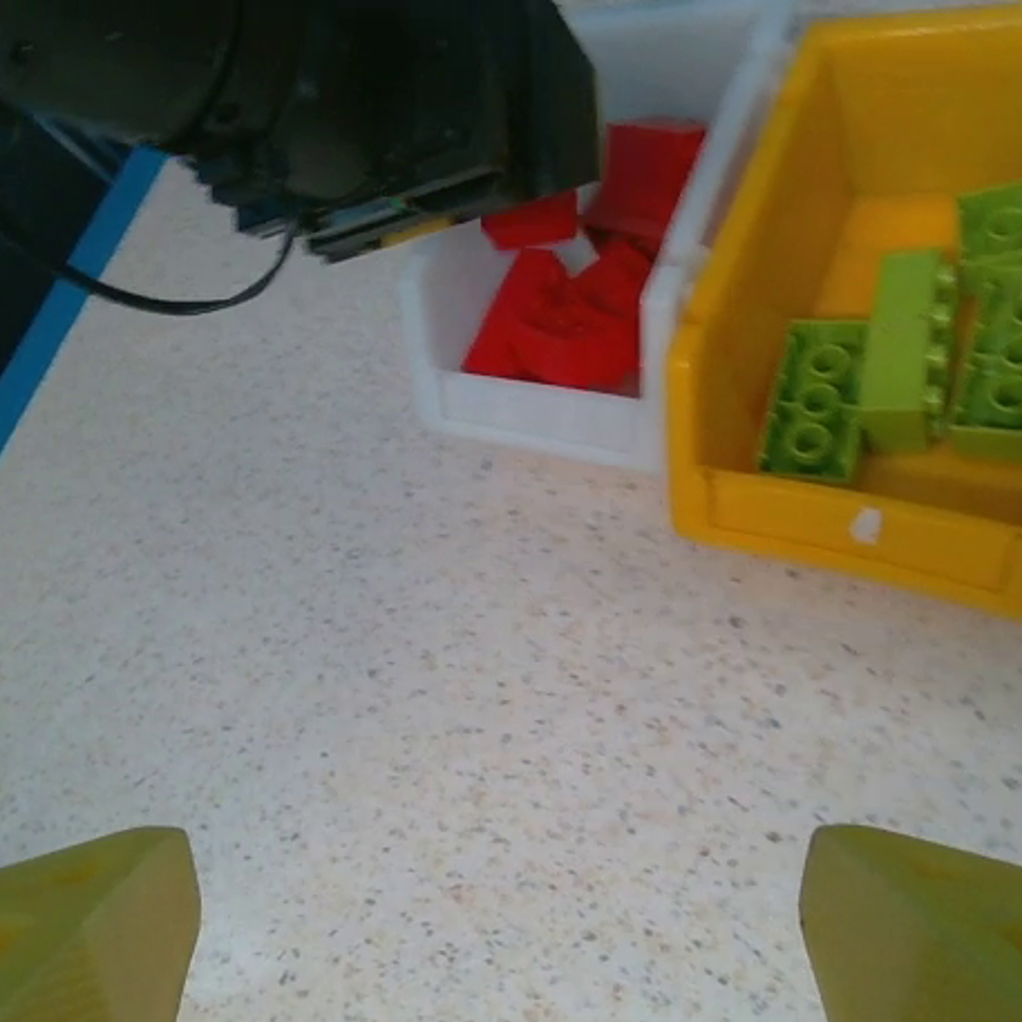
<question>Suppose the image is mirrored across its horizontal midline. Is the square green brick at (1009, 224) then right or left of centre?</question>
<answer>right</answer>
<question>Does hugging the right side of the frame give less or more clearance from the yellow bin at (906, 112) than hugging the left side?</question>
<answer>less</answer>
